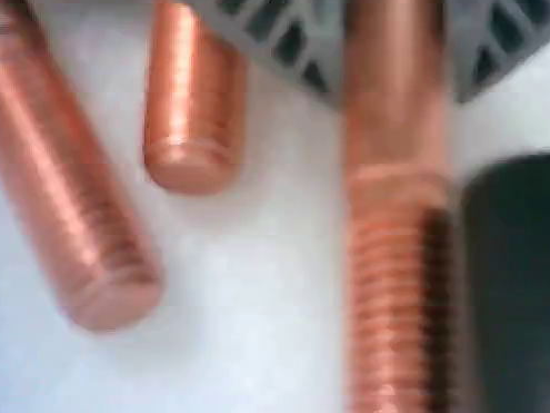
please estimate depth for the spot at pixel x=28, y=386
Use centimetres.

Roughly 13.9 centimetres from the viewpoint.

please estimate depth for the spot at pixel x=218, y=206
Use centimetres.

Roughly 10.5 centimetres from the viewpoint.

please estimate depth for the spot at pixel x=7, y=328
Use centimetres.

Roughly 12.7 centimetres from the viewpoint.

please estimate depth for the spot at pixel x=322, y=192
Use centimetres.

Roughly 10.2 centimetres from the viewpoint.

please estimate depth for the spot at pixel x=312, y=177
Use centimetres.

Roughly 10.0 centimetres from the viewpoint.

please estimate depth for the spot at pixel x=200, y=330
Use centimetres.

Roughly 12.5 centimetres from the viewpoint.

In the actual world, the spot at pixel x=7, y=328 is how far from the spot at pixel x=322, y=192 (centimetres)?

Looks like 8.8 centimetres.

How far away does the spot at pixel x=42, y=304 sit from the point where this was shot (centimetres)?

Somewhere near 12.2 centimetres.

